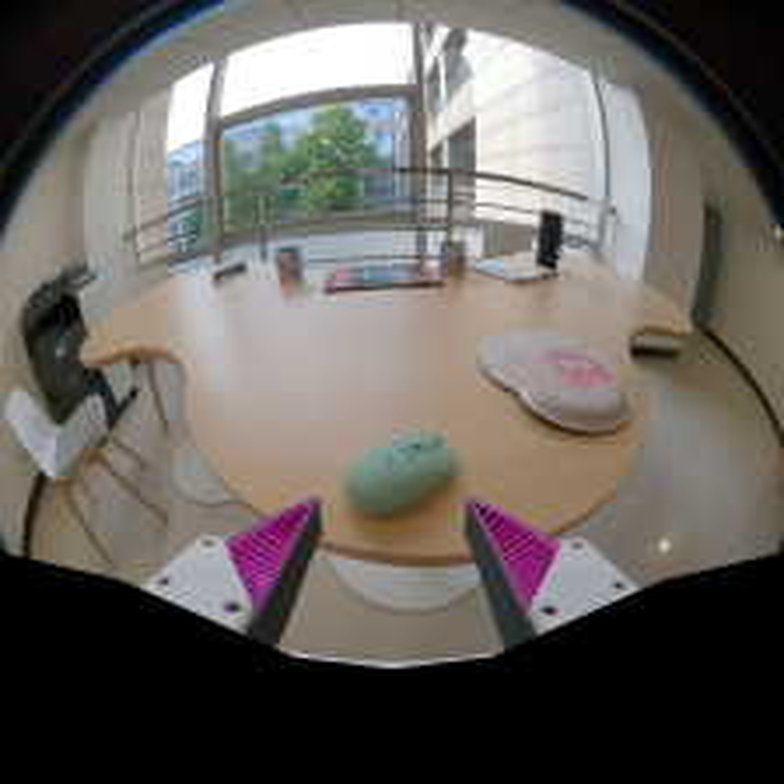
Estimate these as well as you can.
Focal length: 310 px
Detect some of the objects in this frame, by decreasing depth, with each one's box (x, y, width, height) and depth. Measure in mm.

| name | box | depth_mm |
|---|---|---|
| white chair | [483, 224, 49, 35] | 1498 |
| book | [469, 256, 87, 28] | 813 |
| book | [326, 266, 118, 28] | 725 |
| pink mouse pad | [480, 329, 150, 105] | 371 |
| green computer mouse | [343, 430, 115, 84] | 238 |

